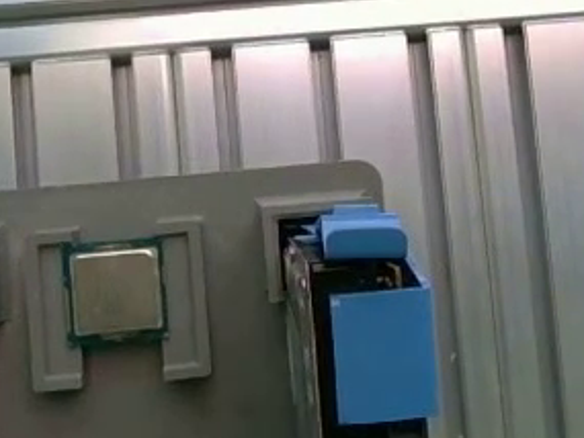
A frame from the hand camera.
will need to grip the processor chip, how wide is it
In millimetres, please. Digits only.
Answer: 33
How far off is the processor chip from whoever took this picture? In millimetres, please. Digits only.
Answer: 295
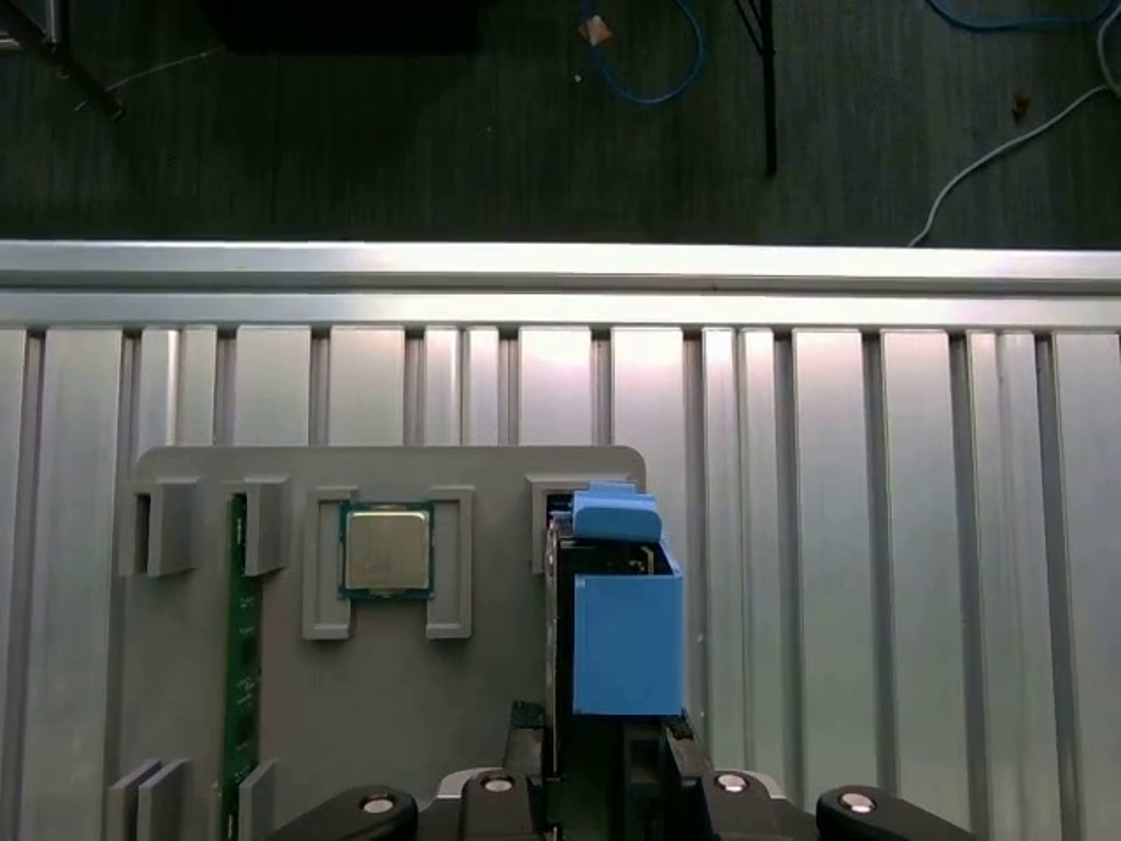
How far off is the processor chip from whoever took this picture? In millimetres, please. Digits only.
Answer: 265
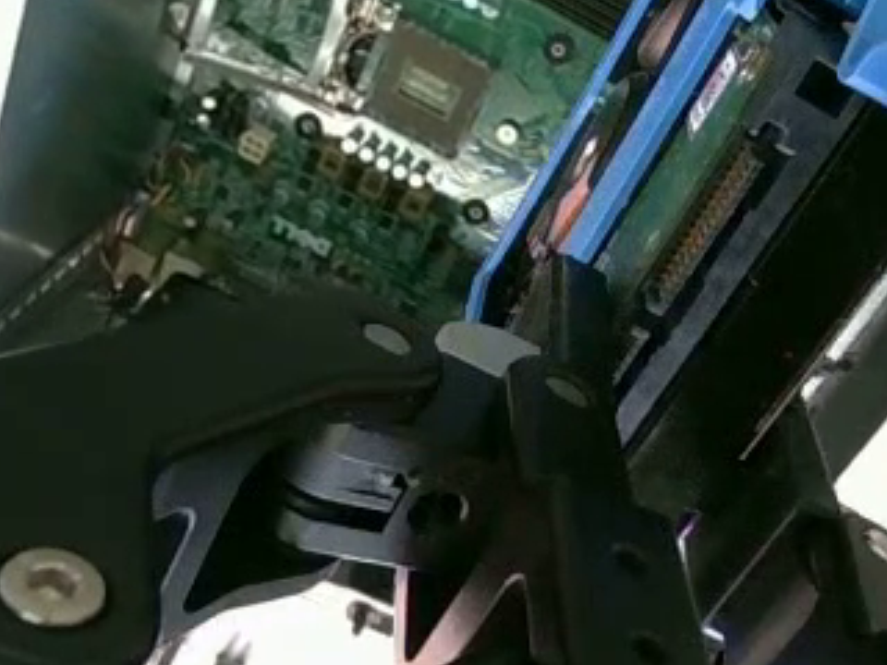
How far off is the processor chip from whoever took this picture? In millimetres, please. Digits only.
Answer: 428
